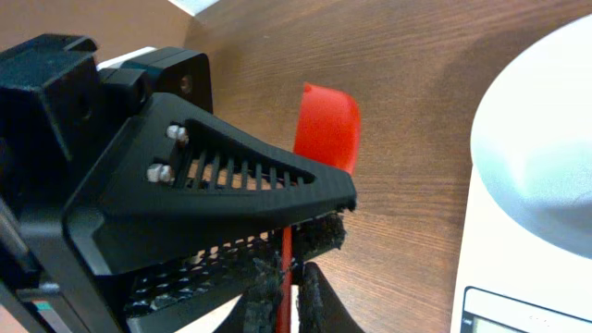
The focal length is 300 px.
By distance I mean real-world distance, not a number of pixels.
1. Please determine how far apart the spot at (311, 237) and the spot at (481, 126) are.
about 126 mm
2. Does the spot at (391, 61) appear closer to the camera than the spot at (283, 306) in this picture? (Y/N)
N
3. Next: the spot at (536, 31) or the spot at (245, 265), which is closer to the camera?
the spot at (245, 265)
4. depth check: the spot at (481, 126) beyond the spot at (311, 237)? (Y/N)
Y
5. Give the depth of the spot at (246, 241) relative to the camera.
about 107 mm
